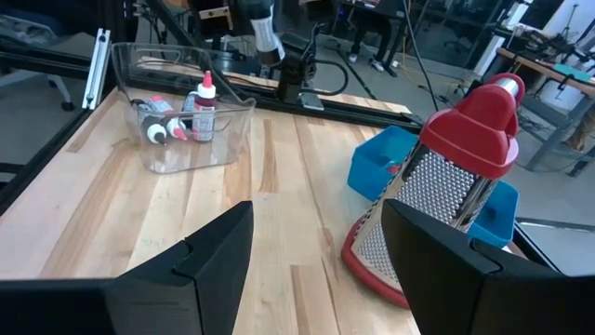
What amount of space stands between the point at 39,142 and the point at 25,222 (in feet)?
5.46

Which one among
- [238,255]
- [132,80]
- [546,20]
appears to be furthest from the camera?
[546,20]

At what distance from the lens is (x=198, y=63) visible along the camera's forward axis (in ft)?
2.00

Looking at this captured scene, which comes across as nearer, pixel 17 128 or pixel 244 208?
pixel 244 208

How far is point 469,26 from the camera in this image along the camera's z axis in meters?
4.68

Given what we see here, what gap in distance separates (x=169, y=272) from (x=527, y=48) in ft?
14.41

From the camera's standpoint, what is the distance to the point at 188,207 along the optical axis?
1.325 ft

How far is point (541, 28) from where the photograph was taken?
3383 mm

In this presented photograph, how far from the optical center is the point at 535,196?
8.411 feet

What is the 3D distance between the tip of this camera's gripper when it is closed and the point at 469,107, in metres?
0.21

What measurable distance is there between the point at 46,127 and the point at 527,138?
163.27 inches

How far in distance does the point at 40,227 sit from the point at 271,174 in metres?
0.30

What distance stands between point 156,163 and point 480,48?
567.0 centimetres

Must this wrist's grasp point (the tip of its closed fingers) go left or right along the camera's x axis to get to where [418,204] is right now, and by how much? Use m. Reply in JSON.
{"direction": "right", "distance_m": 0.111}

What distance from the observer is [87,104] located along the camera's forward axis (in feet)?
1.72

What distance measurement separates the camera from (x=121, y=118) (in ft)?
1.72

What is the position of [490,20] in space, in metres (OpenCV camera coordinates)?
(2.967, -2.217, 4.590)

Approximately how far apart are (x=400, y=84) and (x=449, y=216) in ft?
13.62

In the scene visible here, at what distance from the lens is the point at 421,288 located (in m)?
0.08

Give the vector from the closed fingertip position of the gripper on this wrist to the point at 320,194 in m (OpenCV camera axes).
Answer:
(0.028, 0.028, 0.385)

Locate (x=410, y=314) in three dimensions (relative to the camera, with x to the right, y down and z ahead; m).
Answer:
(0.134, 0.176, 0.353)

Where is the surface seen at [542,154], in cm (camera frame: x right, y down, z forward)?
(241.4, -9.9, 294.3)

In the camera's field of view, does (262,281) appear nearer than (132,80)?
Yes

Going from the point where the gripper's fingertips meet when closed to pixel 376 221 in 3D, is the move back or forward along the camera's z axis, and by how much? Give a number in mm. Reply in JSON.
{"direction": "forward", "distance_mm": 232}

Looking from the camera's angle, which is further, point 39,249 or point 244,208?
point 39,249

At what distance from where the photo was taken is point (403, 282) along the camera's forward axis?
0.09 m

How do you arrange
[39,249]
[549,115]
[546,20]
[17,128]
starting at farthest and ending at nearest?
[546,20] > [549,115] > [17,128] > [39,249]
